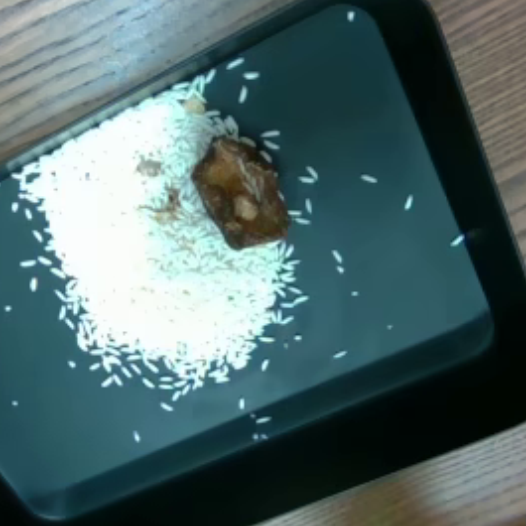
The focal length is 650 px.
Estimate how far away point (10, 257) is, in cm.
27.6
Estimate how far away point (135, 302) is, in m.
0.283
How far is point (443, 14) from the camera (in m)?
0.239
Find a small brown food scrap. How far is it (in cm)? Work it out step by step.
Location: (235, 177)
Edges: (216, 138), (264, 240)
Size in pixels = √((264 - 216)² + (240 - 138)²) = 113 px
Physical size ≈ 4.3 cm
Distance from the camera = focal length × physical size / size in pixels = 650 × 4.3 / 113 = 24.7 cm
